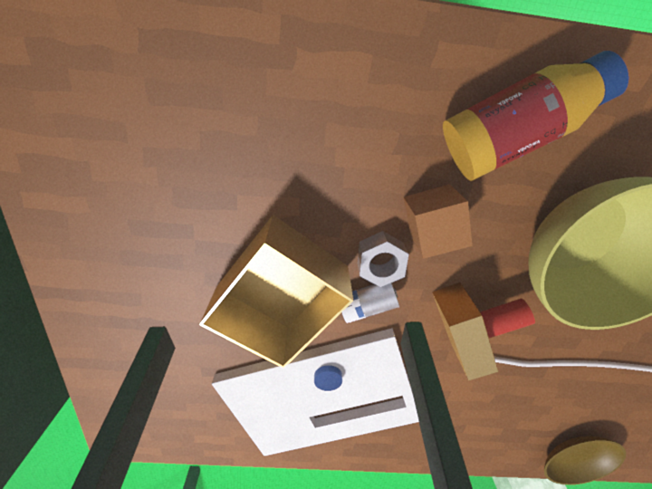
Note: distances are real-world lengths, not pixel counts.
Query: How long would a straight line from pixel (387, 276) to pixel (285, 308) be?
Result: About 10.4 cm.
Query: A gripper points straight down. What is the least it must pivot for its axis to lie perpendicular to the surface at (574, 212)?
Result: About 84 degrees.
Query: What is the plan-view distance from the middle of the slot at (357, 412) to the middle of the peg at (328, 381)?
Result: About 7.1 cm.
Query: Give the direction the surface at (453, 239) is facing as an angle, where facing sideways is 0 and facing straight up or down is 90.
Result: About 90 degrees.
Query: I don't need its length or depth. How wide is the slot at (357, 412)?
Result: About 2.2 cm.
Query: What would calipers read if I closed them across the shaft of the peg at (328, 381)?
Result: About 3.0 cm.
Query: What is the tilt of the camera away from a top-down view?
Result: About 29 degrees.
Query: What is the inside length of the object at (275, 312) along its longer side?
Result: About 9.0 cm.
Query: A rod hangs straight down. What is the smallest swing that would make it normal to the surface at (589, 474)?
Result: About 49 degrees.
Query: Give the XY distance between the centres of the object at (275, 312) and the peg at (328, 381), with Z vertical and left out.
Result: About 12.4 cm.
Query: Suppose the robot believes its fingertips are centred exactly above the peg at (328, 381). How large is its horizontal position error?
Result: About 22.3 cm.
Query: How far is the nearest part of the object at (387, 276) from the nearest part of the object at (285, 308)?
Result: About 0.9 cm.
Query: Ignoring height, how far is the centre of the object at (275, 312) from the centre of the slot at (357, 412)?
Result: About 19.4 cm.
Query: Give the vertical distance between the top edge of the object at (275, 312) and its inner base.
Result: About 4.9 cm.
